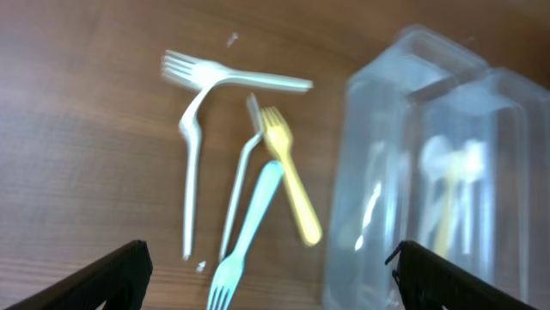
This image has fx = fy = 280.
To line up on the white fork at (198, 73), the camera view shows the gripper should go up.
The horizontal offset in the image from the tool tip to the white fork at (198, 73) is 8.1 centimetres left.
The gap between the jaw tips and the yellow utensil at (278, 136) is about 22.1 centimetres.
From where the picture was taken, the white fork at (198, 73) is about 28.9 centimetres away.
